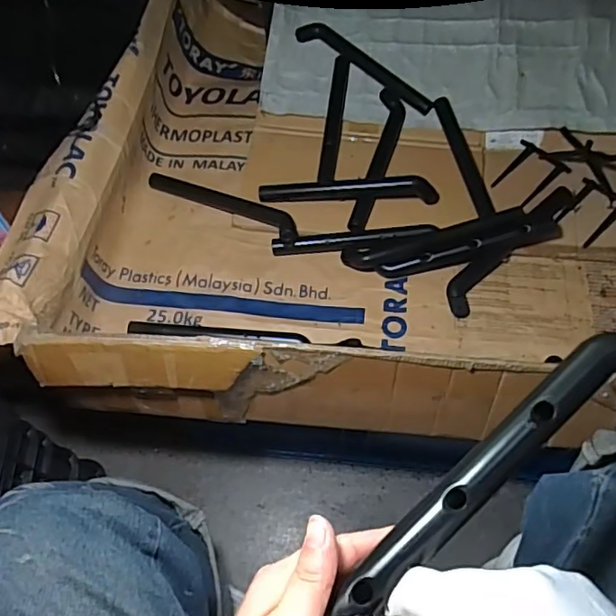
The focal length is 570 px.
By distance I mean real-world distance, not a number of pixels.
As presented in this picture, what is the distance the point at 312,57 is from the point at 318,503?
67.5cm

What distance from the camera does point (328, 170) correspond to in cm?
82.0

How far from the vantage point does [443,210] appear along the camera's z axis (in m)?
0.792

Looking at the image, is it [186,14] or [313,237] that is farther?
[186,14]

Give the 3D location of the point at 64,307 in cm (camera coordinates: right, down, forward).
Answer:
(-29.0, -0.1, 67.9)

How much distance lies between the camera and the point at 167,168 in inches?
33.23

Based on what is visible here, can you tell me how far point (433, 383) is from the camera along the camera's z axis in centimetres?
60.3

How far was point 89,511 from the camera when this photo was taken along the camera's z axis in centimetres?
45.4

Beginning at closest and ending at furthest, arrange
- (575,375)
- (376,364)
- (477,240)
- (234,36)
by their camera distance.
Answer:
(575,375)
(376,364)
(477,240)
(234,36)

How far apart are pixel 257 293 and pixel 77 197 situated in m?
0.248

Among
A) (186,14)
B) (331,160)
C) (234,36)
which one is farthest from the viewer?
(234,36)

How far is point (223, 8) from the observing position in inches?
38.95

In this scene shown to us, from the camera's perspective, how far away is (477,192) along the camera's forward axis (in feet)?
2.630

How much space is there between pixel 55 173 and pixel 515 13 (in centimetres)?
69.3

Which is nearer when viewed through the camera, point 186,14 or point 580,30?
point 580,30

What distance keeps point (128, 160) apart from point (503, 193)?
521 mm

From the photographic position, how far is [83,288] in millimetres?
705

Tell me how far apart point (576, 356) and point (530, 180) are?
0.561m

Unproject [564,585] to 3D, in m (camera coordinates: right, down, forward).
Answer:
(0.114, 0.123, 0.253)

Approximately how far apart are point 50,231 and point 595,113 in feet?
2.410

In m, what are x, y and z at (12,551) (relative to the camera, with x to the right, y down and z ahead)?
(-0.212, 0.175, 0.409)

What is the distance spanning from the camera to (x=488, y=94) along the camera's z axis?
83.8cm

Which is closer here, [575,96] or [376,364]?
[376,364]
